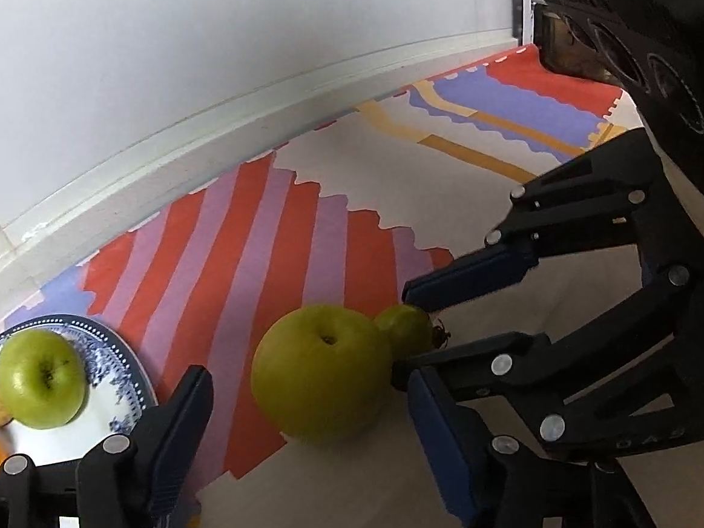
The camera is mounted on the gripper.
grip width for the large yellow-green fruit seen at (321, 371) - 47 millimeters.
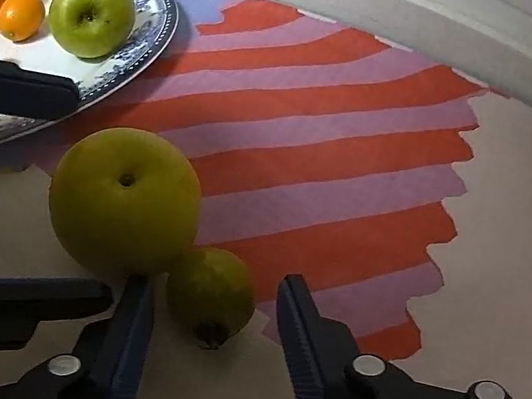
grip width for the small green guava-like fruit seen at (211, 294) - 27 millimeters.
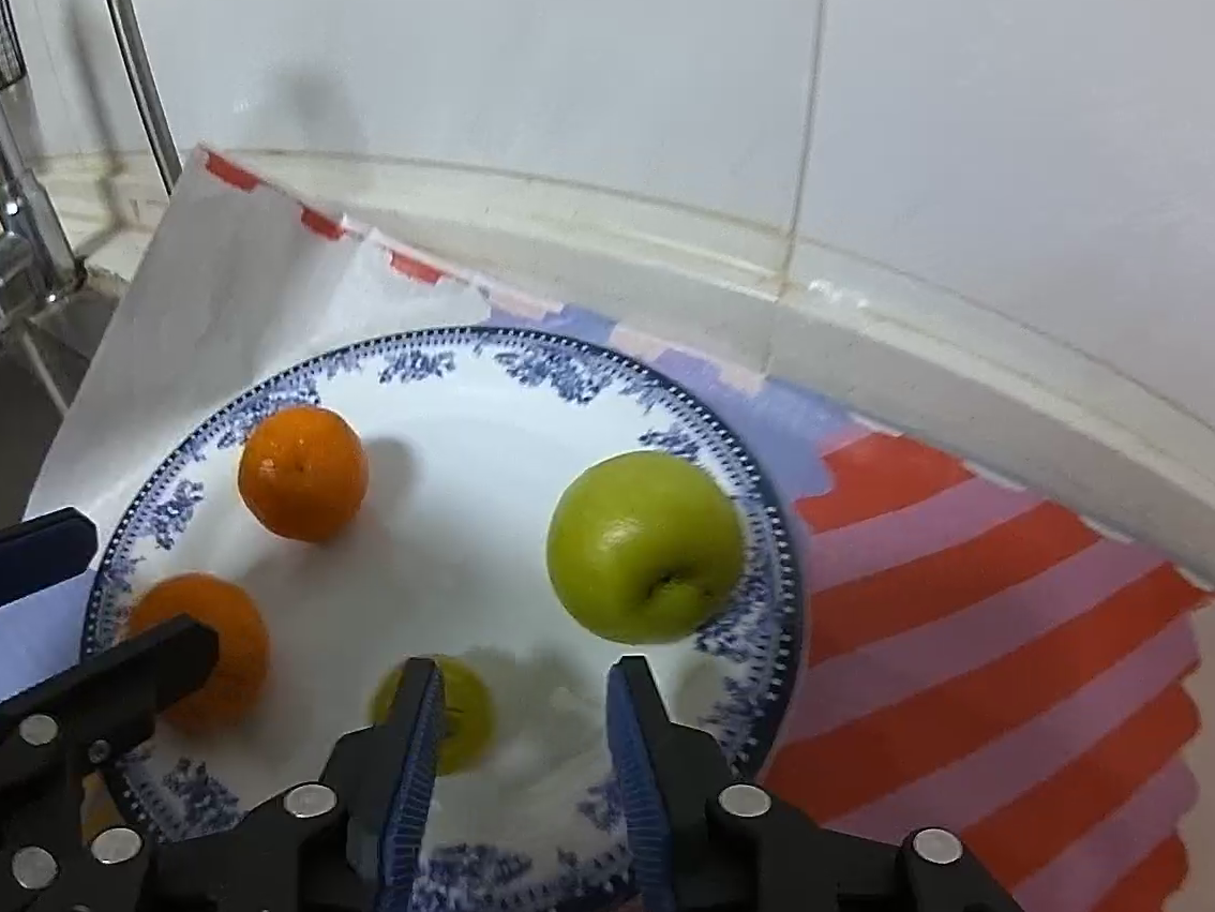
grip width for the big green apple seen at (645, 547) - 50 millimeters.
